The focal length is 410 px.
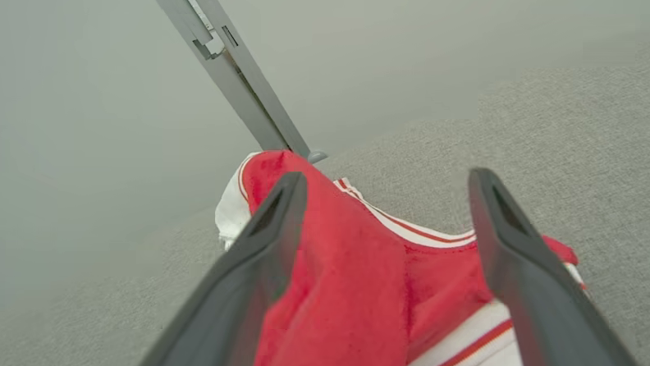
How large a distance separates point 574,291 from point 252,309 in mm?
60

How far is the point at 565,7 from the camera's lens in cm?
57.9

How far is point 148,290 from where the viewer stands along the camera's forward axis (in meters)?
0.39

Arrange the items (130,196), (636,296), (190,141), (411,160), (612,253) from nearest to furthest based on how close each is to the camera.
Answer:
(636,296) → (612,253) → (411,160) → (190,141) → (130,196)

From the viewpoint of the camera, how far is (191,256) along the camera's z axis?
15.84 inches

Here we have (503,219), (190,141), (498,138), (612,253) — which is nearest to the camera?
(503,219)

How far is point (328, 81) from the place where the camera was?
676 millimetres

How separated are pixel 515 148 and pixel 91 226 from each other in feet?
2.80

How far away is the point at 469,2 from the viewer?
0.59 m

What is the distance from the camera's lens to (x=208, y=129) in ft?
2.43

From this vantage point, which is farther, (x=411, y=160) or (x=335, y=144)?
(x=335, y=144)

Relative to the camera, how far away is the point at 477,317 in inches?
6.92

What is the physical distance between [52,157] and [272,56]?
1.495 ft

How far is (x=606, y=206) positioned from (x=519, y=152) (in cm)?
8.2

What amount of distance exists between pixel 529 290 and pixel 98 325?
40.4cm

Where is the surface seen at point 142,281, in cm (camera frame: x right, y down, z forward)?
(-16.9, 9.2, 40.8)

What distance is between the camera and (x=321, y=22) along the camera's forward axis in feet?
2.04

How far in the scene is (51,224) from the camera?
878mm

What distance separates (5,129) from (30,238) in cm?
25.7

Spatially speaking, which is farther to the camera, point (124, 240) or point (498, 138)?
point (124, 240)

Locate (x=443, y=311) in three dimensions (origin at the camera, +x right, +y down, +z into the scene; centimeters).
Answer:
(5.2, 5.6, 17.8)

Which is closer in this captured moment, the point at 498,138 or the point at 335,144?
the point at 498,138

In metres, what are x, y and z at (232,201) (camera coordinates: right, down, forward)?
(-0.080, 0.015, 0.370)
